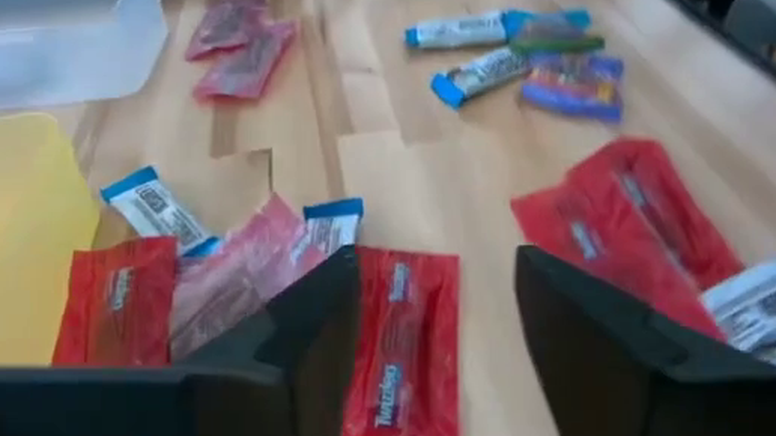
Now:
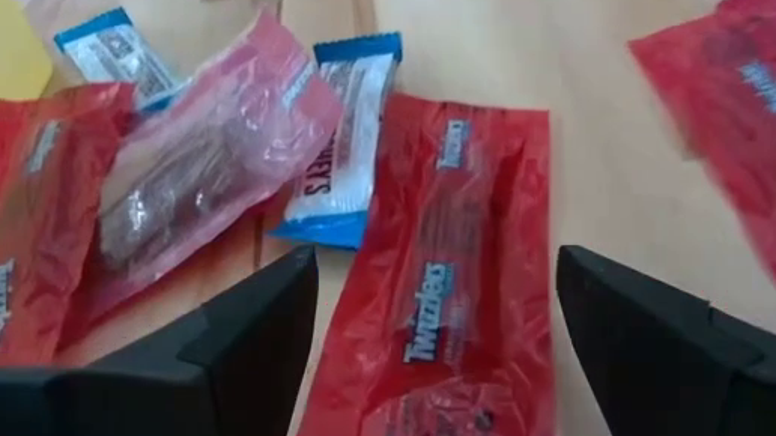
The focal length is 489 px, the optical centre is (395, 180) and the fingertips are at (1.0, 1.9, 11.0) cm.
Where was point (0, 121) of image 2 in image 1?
[80, 267]
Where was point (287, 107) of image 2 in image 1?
[294, 263]
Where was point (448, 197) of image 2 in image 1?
[397, 319]
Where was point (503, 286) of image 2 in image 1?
[431, 376]
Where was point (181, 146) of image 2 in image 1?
[224, 290]
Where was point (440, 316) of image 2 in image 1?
[394, 398]
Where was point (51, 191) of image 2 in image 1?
[133, 323]
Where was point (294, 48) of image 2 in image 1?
[295, 222]
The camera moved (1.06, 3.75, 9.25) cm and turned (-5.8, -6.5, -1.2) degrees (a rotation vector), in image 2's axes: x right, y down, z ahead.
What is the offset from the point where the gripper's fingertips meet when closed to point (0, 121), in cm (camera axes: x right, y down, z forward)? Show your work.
Match in image 1: (80, 267)
Lens distortion: small
Without the rotation = (80, 267) rotated by (5.8, 6.5, 1.2) degrees = (155, 207)
Parallax in x = 155 − 0 = 155 px
Pixels from centre = 155 − 395 = -240 px
Depth = (focal length × move right − pixels from centre × move ahead) / parallax = (489 × 1.06 − (-240) × 9.25) / 155 = (518.34 − (-2220)) / 155 = 2738.34 / 155 = 17.7 cm
Right of the camera ≈ -14.5 cm
Down from the camera ≈ -2.2 cm
Offset = (right, down, depth) − fingertips = (-14.5, -2.2, 17.7) − (1.0, 1.9, 11.0) = (-15.5, -4.1, 6.7) cm
If I closed now, would that point be between the fingertips? no
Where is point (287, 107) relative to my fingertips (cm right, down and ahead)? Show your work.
Match in image 1: (294, 263)
Lens distortion: small
Without the rotation = (294, 263) rotated by (5.8, 6.5, 1.2) degrees = (350, 210)
Parallax in y = 210 − 107 = 103 px
Pixels from centre = 210 − 180 = 30 px
Depth = (focal length × move down − pixels from centre × move ahead) / parallax = (489 × 3.75 − 30 × 9.25) / 103 = (1833.75 − 277.5) / 103 = 1556.25 / 103 = 15.1 cm
Right of the camera = (x − centre x) × depth / focal length = (287 − 395) × 15.1 / 489 = -3.3 cm
Down from the camera = (y − centre y) × depth / focal length = (107 − 180) × 15.1 / 489 = -2.3 cm
Offset = (right, down, depth) − fingertips = (-3.3, -2.3, 15.1) − (1.0, 1.9, 11.0) = (-4.3, -4.2, 4.1) cm
If I closed now, would that point be between the fingertips? no
